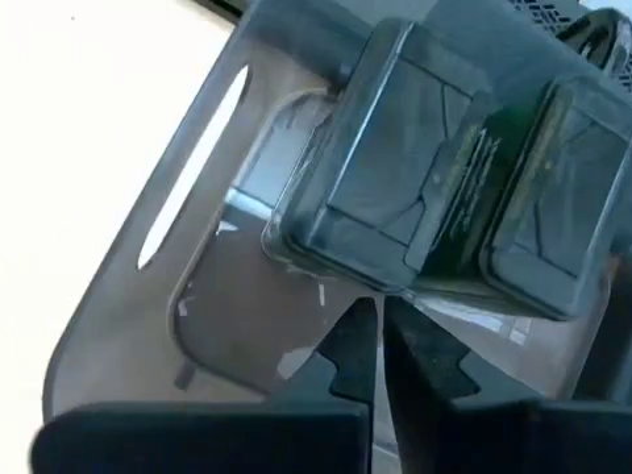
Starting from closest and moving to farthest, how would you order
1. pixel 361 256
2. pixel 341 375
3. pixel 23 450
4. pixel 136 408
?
1. pixel 136 408
2. pixel 341 375
3. pixel 361 256
4. pixel 23 450

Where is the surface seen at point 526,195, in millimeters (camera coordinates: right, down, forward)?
(47, -9, 93)

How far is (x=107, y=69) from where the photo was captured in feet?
0.521

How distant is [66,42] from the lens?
6.16 inches

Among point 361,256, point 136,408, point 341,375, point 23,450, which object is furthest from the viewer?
point 23,450

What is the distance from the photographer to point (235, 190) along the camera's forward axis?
16.5 cm

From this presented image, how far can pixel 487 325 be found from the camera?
0.597 ft

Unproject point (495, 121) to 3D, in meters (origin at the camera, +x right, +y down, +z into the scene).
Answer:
(0.044, -0.028, 0.103)

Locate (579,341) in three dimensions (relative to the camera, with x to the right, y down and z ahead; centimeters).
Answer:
(12.2, 4.8, 19.0)

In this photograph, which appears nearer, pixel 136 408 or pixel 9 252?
pixel 136 408

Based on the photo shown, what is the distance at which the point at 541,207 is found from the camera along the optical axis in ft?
0.306

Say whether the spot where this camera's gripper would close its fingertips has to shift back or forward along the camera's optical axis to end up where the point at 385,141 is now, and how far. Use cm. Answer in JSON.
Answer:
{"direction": "back", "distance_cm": 1.7}

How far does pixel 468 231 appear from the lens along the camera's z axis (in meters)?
0.099

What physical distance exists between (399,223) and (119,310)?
0.369 ft

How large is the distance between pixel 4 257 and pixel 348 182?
5.17 inches

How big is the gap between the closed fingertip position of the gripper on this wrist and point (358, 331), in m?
0.027

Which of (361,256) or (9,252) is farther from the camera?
(9,252)

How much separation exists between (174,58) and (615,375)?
0.225 metres

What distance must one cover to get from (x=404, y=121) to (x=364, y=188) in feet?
0.059

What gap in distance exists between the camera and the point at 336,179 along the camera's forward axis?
3.51 inches

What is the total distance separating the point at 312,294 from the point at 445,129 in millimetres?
92

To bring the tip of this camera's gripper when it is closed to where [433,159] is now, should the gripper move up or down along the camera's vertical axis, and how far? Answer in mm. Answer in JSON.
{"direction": "up", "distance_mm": 37}

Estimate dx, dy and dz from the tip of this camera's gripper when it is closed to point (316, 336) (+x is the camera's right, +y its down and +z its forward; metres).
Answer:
(-0.015, 0.020, 0.060)

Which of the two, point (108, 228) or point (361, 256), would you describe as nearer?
point (361, 256)

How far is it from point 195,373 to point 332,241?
99 millimetres

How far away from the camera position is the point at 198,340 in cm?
16.0

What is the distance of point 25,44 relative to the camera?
0.154m
